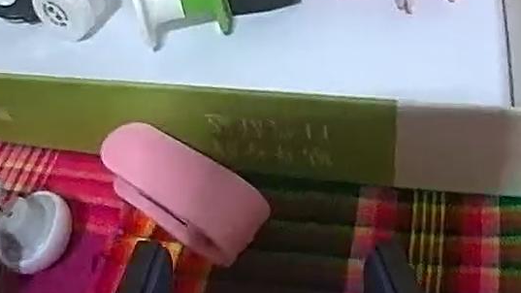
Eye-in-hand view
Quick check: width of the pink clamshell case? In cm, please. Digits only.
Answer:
2.2
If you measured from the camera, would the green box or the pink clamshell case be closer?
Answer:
pink clamshell case
